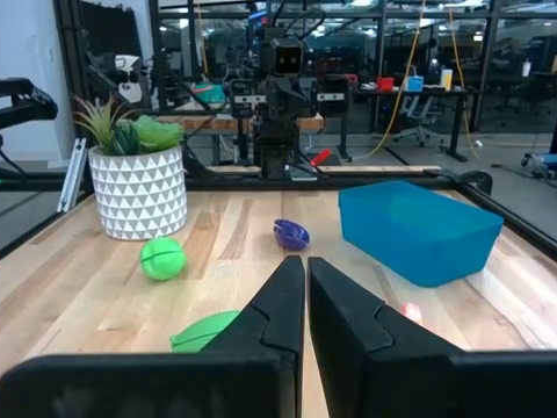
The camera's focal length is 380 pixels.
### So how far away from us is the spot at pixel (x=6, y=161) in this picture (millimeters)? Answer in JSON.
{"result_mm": 773}

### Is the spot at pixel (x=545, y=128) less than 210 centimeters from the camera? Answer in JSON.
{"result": false}

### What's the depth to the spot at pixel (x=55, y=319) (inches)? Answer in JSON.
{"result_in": 14.8}

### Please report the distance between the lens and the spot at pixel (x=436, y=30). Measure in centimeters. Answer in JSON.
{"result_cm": 414.6}

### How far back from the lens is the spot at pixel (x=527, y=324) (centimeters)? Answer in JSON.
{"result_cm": 37.1}

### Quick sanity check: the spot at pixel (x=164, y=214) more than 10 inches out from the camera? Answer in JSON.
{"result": true}

